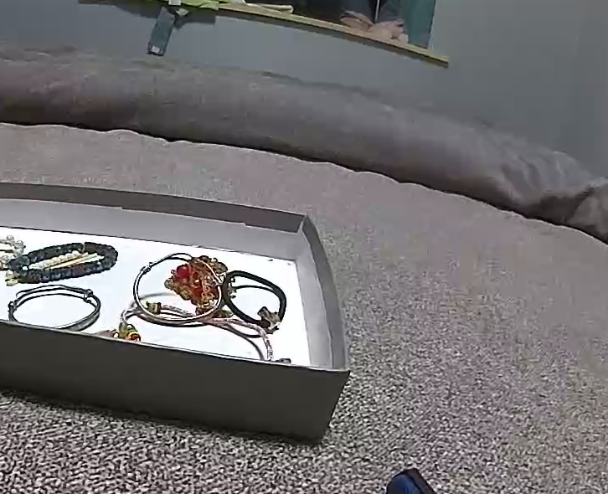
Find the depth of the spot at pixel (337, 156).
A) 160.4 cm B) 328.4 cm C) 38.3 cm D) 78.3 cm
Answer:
D
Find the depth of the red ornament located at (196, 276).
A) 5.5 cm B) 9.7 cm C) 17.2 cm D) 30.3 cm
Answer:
D
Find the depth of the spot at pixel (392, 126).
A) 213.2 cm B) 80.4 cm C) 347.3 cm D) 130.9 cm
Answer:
B
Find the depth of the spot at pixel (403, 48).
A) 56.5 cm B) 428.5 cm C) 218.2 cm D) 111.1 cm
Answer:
C
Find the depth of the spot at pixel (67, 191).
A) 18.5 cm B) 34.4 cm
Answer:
B
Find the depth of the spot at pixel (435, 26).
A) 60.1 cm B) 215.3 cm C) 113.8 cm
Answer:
B
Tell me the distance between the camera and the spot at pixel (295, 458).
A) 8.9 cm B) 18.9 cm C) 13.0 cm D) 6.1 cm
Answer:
B
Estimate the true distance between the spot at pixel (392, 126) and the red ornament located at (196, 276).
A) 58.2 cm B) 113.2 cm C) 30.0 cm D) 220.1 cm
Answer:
A
